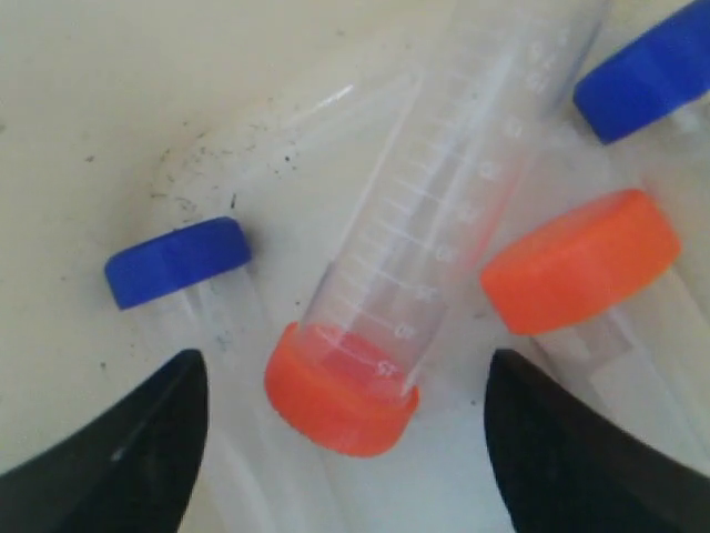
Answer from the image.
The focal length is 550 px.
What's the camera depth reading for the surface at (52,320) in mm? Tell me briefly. Somewhere near 127 millimetres.
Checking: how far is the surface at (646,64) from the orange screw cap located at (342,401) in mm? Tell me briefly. Straight line: 83 millimetres.
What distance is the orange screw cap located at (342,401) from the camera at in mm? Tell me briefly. Estimated at 111 millimetres.
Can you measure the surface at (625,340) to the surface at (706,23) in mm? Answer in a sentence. That's roughly 63 millimetres.
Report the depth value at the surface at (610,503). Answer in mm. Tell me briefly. 69 millimetres or so.
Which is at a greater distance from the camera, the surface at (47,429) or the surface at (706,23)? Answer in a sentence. The surface at (47,429) is farther.
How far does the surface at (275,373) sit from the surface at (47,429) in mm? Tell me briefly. roughly 50 millimetres
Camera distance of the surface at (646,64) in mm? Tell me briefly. Approximately 94 millimetres.
